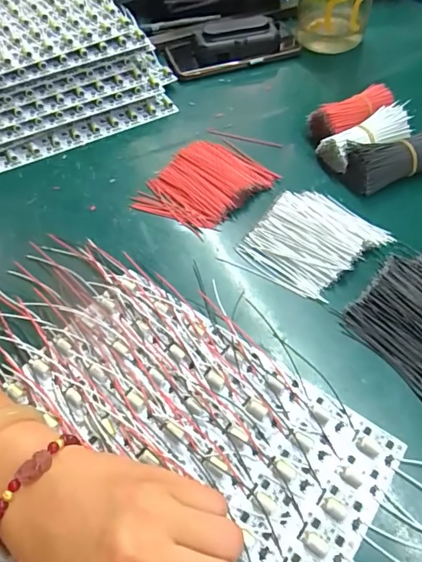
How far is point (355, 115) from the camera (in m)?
0.452
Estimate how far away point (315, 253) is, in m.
0.373
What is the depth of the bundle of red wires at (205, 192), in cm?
43.2
